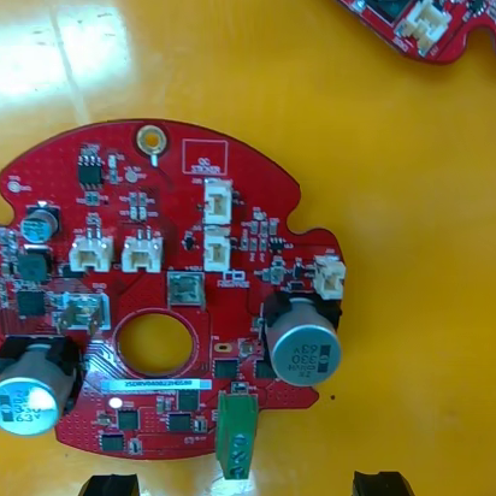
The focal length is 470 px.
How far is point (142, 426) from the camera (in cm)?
12.7
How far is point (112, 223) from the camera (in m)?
0.105
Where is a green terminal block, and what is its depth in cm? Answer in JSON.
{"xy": [236, 419], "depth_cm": 11.9}
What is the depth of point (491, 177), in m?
0.124
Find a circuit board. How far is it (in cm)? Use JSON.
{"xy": [93, 232], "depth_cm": 10.6}
